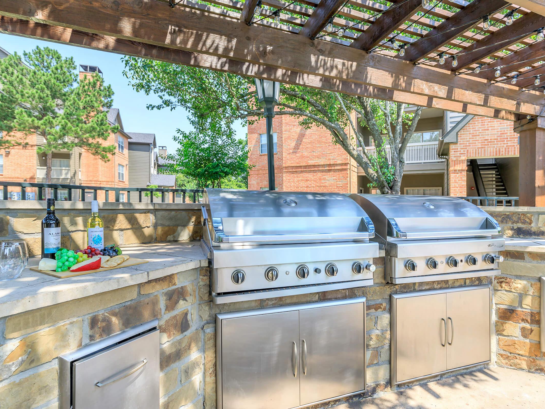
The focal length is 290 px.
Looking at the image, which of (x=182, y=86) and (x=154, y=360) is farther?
(x=182, y=86)

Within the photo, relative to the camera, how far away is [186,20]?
201 centimetres

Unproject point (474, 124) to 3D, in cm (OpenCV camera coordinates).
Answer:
(604, -239, 856)

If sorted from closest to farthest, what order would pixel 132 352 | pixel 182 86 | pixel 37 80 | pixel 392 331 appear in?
pixel 132 352
pixel 392 331
pixel 182 86
pixel 37 80

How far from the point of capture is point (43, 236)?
158 cm

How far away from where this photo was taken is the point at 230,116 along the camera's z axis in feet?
20.4

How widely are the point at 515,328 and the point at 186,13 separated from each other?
3685mm

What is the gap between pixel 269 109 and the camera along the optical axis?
312 centimetres

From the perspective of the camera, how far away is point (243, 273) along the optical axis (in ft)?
5.74

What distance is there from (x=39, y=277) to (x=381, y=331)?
2.21 meters

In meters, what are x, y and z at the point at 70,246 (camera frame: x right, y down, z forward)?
(-1.40, 0.29, 2.02)

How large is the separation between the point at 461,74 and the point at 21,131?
1466cm

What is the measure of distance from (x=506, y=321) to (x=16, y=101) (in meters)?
15.8

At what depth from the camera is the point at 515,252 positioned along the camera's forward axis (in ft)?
8.28

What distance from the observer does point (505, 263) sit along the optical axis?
2.54 metres

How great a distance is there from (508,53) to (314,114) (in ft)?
12.6

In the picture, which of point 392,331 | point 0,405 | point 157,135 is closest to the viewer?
point 0,405

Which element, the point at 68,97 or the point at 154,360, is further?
the point at 68,97

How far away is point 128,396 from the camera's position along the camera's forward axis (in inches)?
51.6

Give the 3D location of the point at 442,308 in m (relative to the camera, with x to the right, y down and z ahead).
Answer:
(1.37, 0.84, 2.31)

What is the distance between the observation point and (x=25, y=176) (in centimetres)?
1382

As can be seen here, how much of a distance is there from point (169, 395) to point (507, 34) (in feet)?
11.6

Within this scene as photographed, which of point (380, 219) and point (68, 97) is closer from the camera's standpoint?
point (380, 219)
